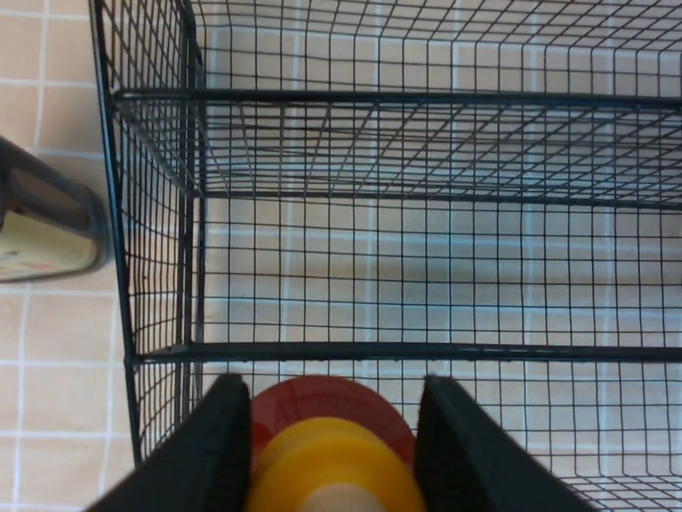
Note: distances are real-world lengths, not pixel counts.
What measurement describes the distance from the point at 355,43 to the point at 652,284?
0.230m

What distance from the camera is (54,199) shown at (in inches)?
10.49

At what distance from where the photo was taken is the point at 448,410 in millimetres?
100

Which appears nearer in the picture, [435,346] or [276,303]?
[435,346]

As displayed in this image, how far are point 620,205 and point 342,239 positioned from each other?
170 mm

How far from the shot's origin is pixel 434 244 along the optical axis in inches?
15.02

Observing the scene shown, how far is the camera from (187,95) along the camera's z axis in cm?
17.3

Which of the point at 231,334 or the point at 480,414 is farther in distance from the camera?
the point at 231,334

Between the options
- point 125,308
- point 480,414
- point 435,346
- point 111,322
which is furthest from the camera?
point 111,322

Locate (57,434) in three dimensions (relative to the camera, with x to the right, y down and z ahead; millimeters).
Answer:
(-157, 99, 351)

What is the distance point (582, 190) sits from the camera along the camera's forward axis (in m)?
0.391

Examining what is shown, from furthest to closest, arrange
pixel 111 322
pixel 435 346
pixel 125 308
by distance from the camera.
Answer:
pixel 111 322 → pixel 435 346 → pixel 125 308

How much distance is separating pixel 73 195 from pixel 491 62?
9.95 inches

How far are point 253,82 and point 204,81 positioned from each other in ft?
0.093

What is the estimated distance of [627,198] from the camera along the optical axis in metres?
0.397

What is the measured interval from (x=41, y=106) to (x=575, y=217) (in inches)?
12.56

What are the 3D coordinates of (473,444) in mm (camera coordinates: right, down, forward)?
(18, 26, 90)

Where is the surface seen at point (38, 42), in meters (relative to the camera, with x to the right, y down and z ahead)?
(-0.174, -0.122, 0.366)

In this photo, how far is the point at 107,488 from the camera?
35.2cm

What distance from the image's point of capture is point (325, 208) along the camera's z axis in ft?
1.227

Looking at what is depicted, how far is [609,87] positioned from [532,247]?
112mm

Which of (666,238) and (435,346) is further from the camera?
(666,238)

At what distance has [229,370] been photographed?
1.192ft
